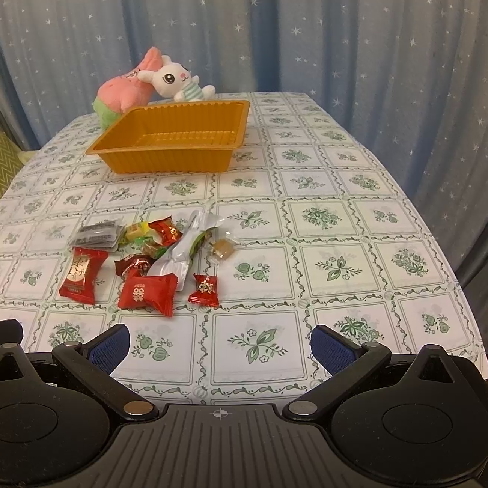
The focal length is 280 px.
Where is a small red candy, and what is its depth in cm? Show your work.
Position in the image: (205, 289)
Opposite edges: (202, 305), (208, 275)
Span in pixels = √((208 − 202)² + (305 − 275)²) = 31 px
Physical span ≈ 3.1 cm
Depth = focal length × physical span ÷ span in pixels = 280 × 3.1 ÷ 31 = 28.0 cm
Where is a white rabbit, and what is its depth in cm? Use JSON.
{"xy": [179, 81], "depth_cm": 59.2}
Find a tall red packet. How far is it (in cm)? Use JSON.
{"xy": [83, 275], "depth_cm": 29.0}
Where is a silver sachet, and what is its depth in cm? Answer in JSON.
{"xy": [184, 252], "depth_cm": 30.9}
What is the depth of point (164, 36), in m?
0.72
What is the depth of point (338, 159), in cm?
45.8
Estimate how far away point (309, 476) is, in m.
0.04
